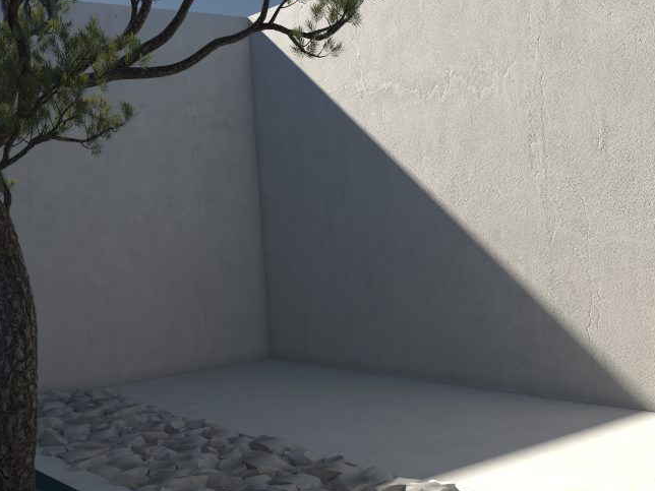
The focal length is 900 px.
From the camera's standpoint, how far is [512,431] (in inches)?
176

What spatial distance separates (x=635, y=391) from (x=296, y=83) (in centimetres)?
337

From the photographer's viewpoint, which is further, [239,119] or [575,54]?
[239,119]

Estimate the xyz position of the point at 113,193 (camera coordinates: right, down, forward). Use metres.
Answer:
(-1.55, -0.38, 6.45)

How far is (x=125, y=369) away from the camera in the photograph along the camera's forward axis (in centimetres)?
649

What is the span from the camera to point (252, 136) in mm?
7242

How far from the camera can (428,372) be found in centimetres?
594

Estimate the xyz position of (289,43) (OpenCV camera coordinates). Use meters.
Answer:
(-0.29, -1.53, 6.84)

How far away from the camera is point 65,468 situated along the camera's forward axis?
4.18 metres

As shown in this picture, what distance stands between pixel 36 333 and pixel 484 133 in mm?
3228

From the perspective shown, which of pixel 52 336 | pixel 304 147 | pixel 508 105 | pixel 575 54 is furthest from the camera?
pixel 304 147

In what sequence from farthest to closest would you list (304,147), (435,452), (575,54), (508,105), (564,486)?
(304,147), (508,105), (575,54), (435,452), (564,486)

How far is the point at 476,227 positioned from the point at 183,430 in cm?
214

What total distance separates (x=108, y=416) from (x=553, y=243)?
2797 millimetres

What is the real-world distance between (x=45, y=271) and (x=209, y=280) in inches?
52.5

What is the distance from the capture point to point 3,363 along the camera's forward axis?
2953mm

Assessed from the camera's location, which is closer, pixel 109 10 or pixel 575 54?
pixel 575 54

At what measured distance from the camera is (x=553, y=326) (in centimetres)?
516

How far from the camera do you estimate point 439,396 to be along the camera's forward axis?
5.38 metres

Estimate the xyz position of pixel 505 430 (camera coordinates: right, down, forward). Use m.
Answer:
(0.88, 0.91, 4.48)

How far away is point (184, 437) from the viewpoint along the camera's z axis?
4549 mm

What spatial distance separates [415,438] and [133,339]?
2827mm
